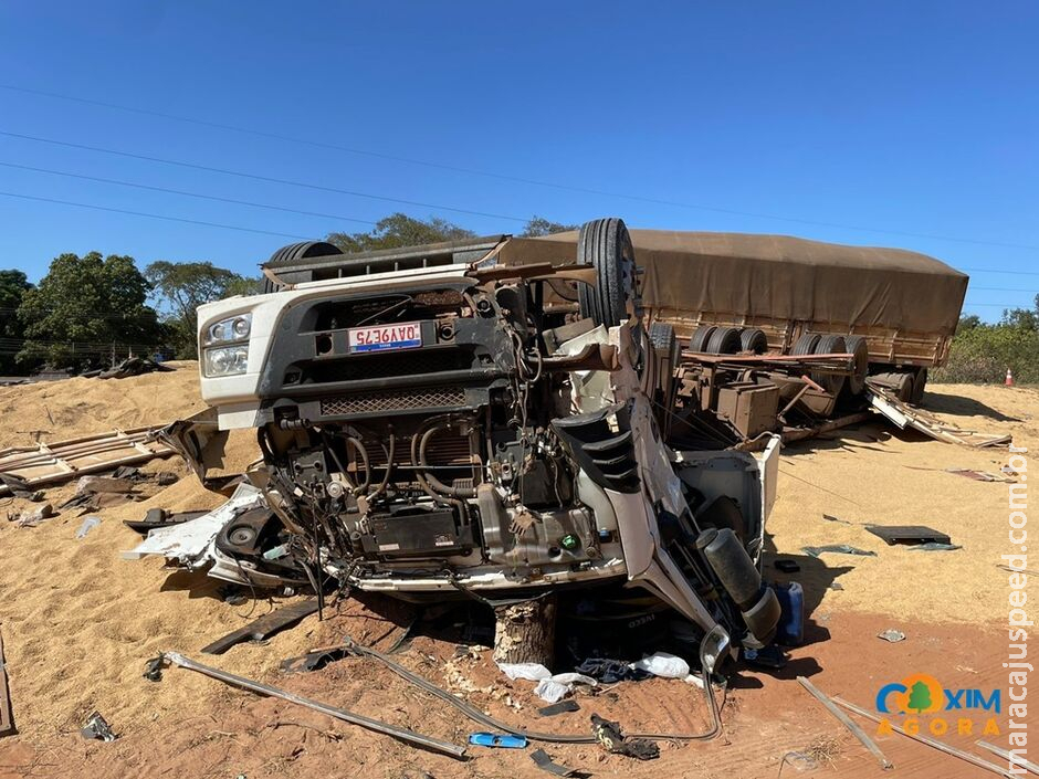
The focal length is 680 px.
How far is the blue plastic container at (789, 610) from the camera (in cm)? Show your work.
Opposite edges: (789, 582), (792, 646)
Actual size ≈ 38.1 cm
Size in the image = √((792 - 789)² + (646 - 582)²) = 64 px
Depth = focal length × actual size / size in the image = 680 × 38.1 / 64 = 404.8 cm
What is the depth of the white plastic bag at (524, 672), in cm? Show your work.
Opposite edges: (501, 671), (551, 672)
Actual size ≈ 25.7 cm
Size in the image = √((551 - 501)² + (672 - 671)²) = 50 px
Depth = focal length × actual size / size in the image = 680 × 25.7 / 50 = 349.5 cm
